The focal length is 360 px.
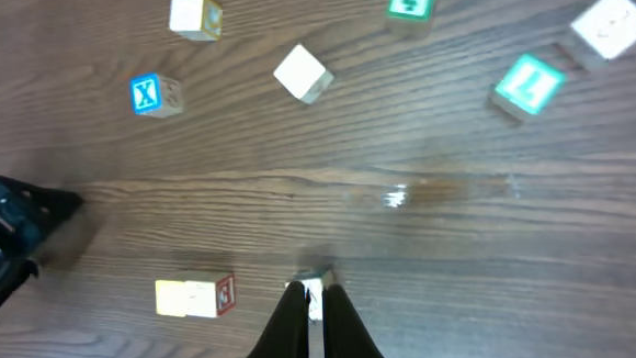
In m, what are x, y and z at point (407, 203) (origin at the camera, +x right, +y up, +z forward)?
(0.069, -0.019, 0.274)

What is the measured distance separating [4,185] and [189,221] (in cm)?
15.4

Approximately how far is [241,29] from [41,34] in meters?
0.255

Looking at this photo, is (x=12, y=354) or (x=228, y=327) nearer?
(x=228, y=327)

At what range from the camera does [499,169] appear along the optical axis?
0.252 meters

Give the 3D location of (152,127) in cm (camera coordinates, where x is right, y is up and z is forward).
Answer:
(-16.1, 5.0, 34.9)

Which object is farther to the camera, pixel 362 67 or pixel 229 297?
pixel 229 297

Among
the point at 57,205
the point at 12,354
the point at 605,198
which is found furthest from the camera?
the point at 12,354

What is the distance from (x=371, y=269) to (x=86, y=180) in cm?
31.2

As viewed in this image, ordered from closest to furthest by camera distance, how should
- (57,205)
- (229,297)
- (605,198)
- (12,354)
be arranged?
(605,198), (229,297), (57,205), (12,354)

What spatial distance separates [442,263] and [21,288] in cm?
46.9

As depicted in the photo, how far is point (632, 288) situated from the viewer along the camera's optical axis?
0.754 feet

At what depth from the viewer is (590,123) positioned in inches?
9.17

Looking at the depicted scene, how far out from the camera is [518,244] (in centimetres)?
25.0

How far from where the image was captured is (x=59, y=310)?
0.401 meters

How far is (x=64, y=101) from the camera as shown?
38.6 cm

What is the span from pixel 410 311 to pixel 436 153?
0.407ft

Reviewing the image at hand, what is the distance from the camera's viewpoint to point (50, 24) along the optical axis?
1.277 feet

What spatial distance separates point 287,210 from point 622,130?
0.247 metres

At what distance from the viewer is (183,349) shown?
1.144 feet

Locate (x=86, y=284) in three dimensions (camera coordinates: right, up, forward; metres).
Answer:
(-0.249, -0.114, 0.386)

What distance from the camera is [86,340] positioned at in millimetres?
390

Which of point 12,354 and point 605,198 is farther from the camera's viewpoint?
point 12,354
